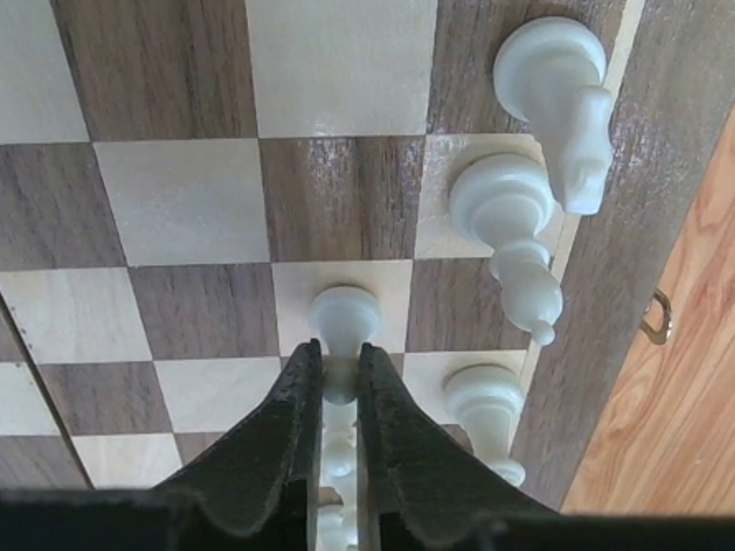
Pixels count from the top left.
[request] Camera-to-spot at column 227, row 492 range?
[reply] The range from the camera to the spot at column 227, row 492 is 7.4 centimetres.
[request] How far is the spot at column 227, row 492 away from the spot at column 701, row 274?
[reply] Measured in 3D, the distance from the spot at column 227, row 492 to the spot at column 701, row 274 is 16.1 centimetres.
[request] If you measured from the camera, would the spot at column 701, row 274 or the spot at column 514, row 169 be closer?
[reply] Comparing the spot at column 701, row 274 with the spot at column 514, row 169, the nearer to the camera is the spot at column 514, row 169.
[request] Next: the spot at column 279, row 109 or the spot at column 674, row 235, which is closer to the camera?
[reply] In the depth comparison of the spot at column 279, row 109 and the spot at column 674, row 235, the closer one is the spot at column 279, row 109.
